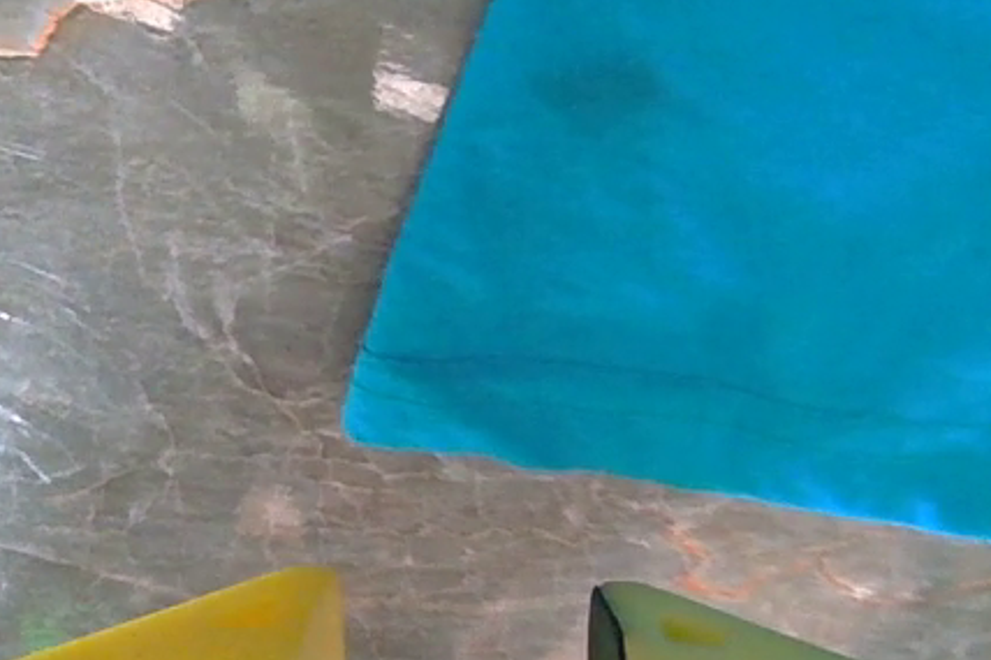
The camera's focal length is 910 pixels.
Euclidean distance to the teal cloth seen at column 813, row 200 from fingertips (millimeters)	60
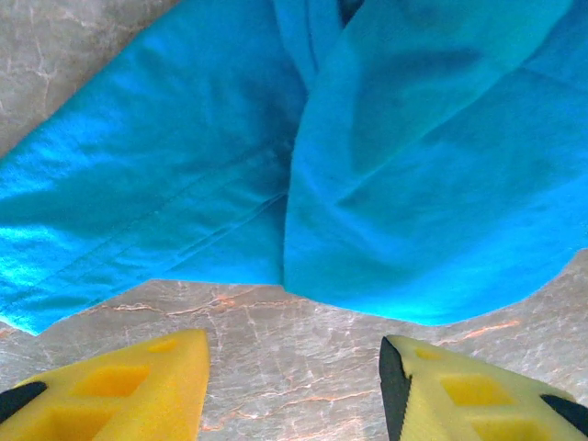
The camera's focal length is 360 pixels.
Euclidean distance to the teal cloth seen at column 227, row 128 from fingertips (millimeters)	84
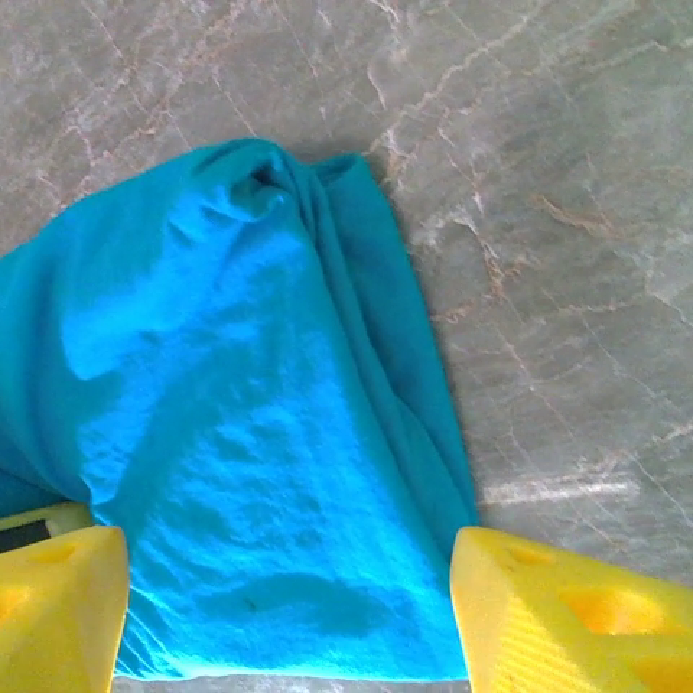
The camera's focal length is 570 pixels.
Euclidean distance to the cloth seen at column 201, row 361 from fingertips (millimeters)	95
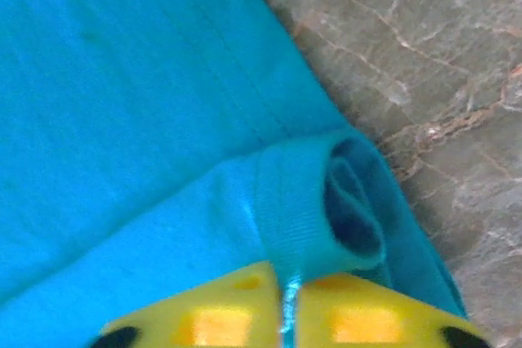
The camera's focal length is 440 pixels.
Euclidean distance to the cloth seen at column 137, row 140 from fingertips (millimeters)	49
